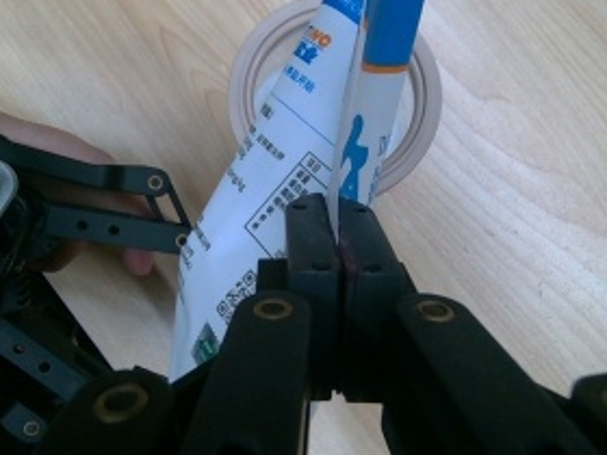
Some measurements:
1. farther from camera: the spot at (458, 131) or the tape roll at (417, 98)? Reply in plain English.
When the spot at (458, 131) and the tape roll at (417, 98) are compared by camera distance, the farther is the spot at (458, 131).
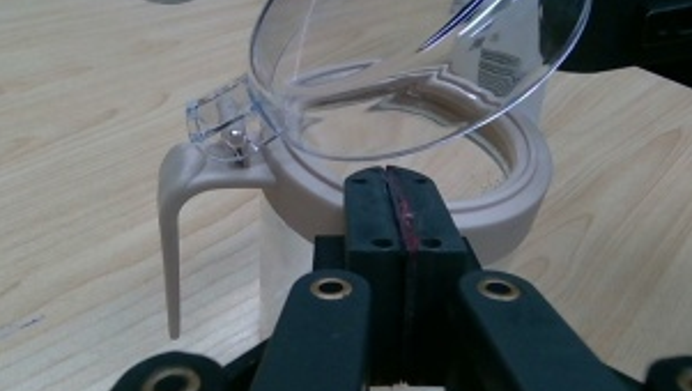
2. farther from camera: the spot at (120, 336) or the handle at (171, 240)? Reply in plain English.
When the spot at (120, 336) and the handle at (171, 240) are compared by camera distance, the farther is the spot at (120, 336).
